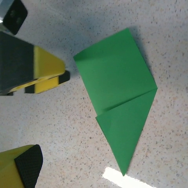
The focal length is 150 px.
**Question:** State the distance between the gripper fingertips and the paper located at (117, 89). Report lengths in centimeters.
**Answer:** Distance is 14.5cm.

